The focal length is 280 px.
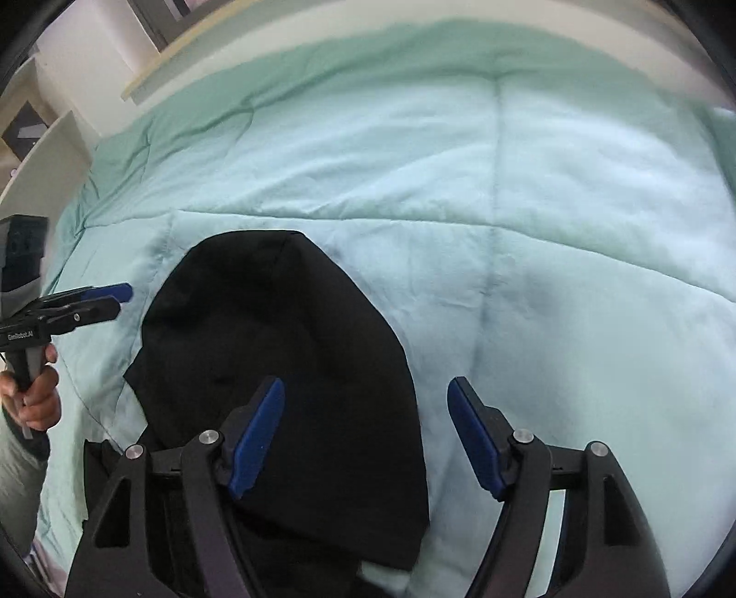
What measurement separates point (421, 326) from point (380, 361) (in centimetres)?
3.3

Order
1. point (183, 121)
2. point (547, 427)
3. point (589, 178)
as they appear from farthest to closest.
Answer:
1. point (183, 121)
2. point (589, 178)
3. point (547, 427)

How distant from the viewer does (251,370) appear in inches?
7.25

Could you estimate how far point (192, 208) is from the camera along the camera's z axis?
29.2 centimetres

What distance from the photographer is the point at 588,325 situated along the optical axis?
0.137 m

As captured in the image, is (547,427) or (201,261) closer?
(547,427)

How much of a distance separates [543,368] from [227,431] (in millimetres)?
159

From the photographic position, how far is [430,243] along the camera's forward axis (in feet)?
0.617

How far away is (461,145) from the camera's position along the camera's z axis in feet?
0.693

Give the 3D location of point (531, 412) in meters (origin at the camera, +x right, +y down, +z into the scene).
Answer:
(0.093, 0.061, 0.132)

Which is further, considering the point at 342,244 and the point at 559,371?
the point at 342,244

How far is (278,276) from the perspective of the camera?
196 millimetres

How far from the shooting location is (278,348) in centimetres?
18.7

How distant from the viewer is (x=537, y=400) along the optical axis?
13.3cm

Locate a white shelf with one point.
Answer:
[42, 152]

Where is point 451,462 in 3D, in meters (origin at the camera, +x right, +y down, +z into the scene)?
(0.048, 0.088, 0.136)

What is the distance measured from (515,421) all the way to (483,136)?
0.756 feet

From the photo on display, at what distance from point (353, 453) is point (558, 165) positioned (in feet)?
0.869
